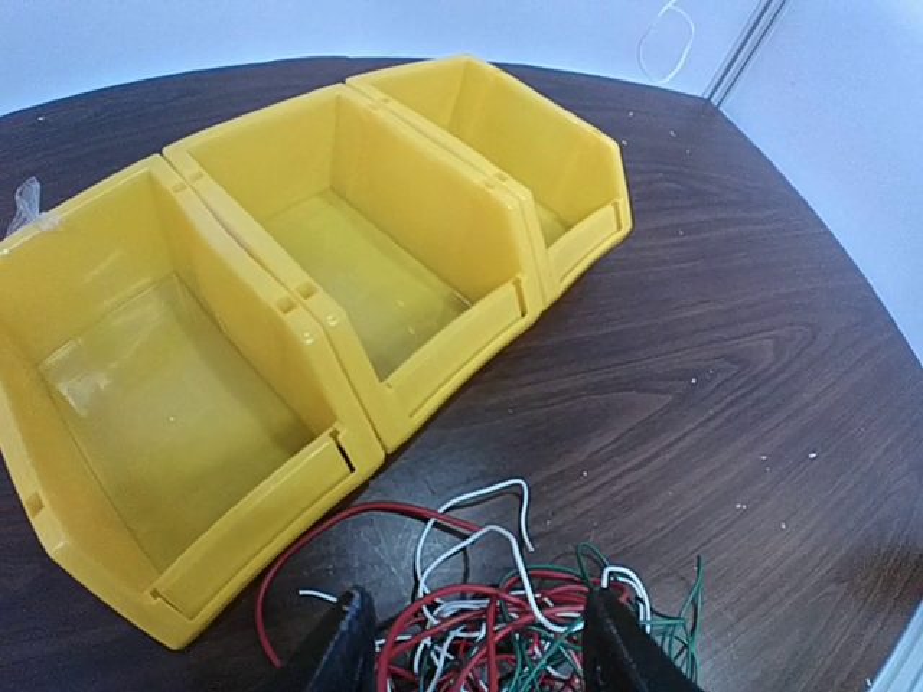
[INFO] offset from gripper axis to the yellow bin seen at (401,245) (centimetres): left: 4.9 / up: 3.0
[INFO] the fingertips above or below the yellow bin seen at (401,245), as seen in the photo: below
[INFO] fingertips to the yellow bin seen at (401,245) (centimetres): 24.2
